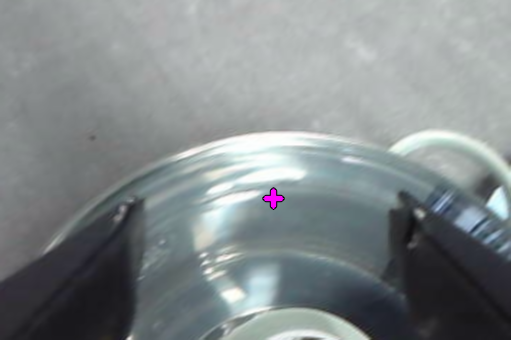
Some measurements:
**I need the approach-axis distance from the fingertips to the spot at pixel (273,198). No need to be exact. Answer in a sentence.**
The approach depth from the fingertips to the spot at pixel (273,198) is about 0.14m.

